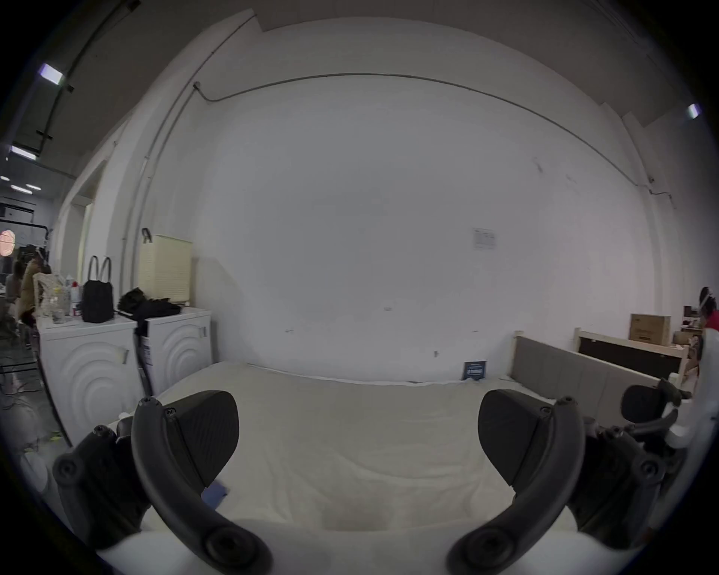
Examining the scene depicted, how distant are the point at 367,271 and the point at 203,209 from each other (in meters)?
1.53

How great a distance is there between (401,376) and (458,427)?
631 millimetres

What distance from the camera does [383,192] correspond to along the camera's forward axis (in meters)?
1.37

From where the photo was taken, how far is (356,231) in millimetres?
1374

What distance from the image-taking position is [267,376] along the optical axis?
114.3 centimetres

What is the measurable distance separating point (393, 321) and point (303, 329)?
59.6 centimetres

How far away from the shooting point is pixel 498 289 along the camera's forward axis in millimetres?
1319

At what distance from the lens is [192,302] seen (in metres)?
1.44

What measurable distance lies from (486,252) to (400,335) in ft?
2.77

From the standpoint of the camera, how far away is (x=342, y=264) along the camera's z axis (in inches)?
54.11

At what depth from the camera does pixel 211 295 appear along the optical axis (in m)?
1.43

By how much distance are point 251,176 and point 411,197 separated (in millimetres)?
1267

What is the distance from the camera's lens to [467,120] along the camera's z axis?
1.35m

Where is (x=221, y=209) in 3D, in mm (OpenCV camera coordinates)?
(-1144, -650, 1438)

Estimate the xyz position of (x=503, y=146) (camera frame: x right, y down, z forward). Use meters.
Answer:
(1.286, -1.270, 1.330)

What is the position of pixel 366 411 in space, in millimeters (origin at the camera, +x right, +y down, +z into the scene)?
(29, 576, 882)

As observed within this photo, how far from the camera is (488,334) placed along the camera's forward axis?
4.311 ft

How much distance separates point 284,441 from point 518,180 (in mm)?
2296
